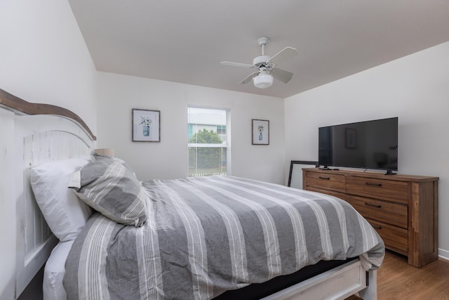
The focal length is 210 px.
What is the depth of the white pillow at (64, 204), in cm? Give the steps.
Edges: (60, 160), (60, 241)
Actual size: about 38.2 cm
Size in the image = 241 - 160 = 81 px
Distance = focal length * actual size / size in the image = 210 * 38.2 / 81 = 99.0 cm
